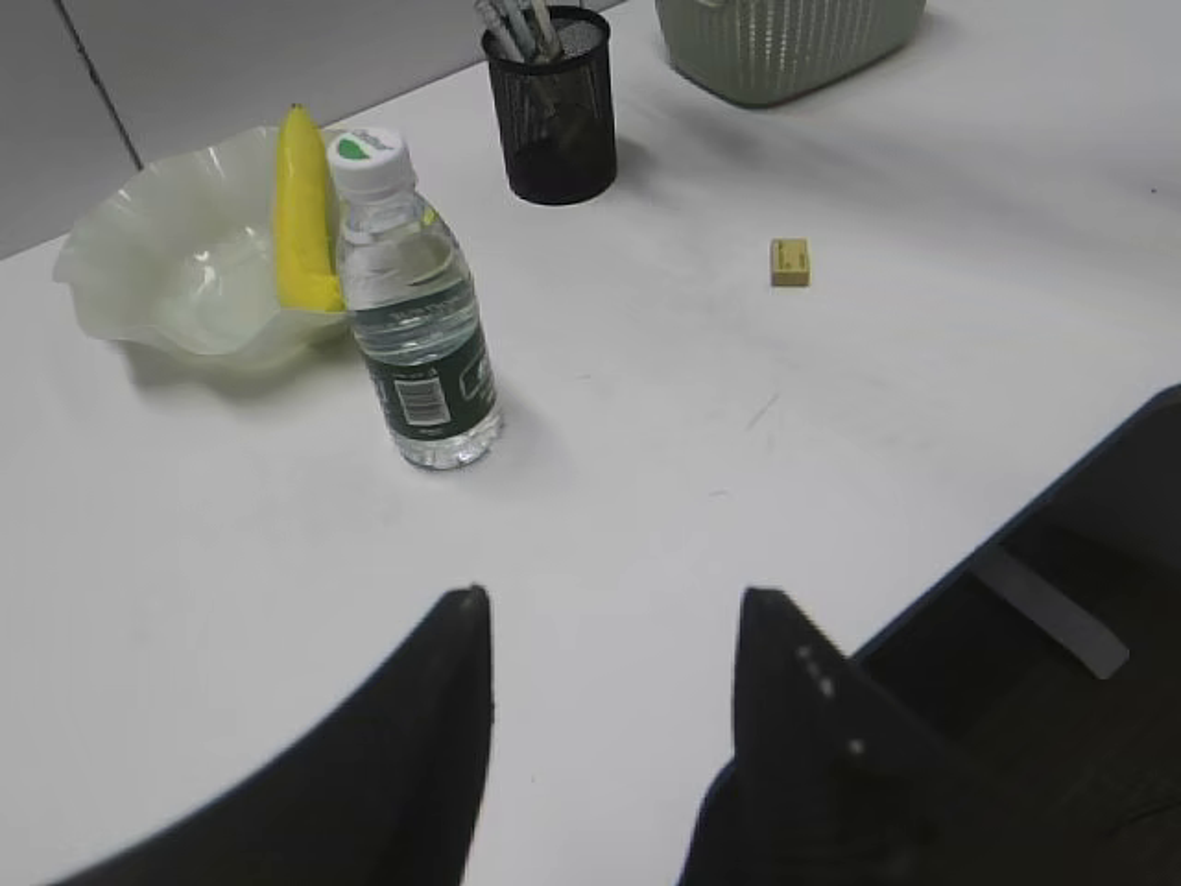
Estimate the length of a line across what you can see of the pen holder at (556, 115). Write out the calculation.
Actual size: about 7.3 cm
Edge pixels: (499, 116), (610, 96)
Size in pixels = sqrt((610 - 499)^2 + (116 - 96)^2) = 113 px
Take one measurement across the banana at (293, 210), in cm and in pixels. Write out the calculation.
Actual size: about 3.3 cm
Edge pixels: (273, 212), (328, 207)
Size in pixels = sqrt((328 - 273)^2 + (212 - 207)^2) = 55 px
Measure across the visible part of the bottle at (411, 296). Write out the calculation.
Actual size: about 5.4 cm
Edge pixels: (349, 312), (471, 281)
Size in pixels = sqrt((471 - 349)^2 + (312 - 281)^2) = 126 px
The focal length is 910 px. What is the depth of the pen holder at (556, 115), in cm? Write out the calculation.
Depth = focal length * actual size / size in pixels = 910 * 7.3 / 113 = 58.8 cm
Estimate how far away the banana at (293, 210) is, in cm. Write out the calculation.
Depth = focal length * actual size / size in pixels = 910 * 3.3 / 55 = 54.6 cm
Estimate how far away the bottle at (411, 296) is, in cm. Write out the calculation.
Depth = focal length * actual size / size in pixels = 910 * 5.4 / 126 = 39.0 cm
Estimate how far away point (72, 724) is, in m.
0.387
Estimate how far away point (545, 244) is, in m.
0.591
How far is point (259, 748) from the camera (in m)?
0.372
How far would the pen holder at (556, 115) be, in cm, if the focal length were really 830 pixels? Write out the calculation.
Depth = focal length * actual size / size in pixels = 830 * 7.3 / 113 = 53.6 cm
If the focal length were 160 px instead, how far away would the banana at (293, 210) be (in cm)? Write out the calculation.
Depth = focal length * actual size / size in pixels = 160 * 3.3 / 55 = 9.6 cm
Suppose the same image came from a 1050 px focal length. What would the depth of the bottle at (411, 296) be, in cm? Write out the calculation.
Depth = focal length * actual size / size in pixels = 1050 * 5.4 / 126 = 45.0 cm
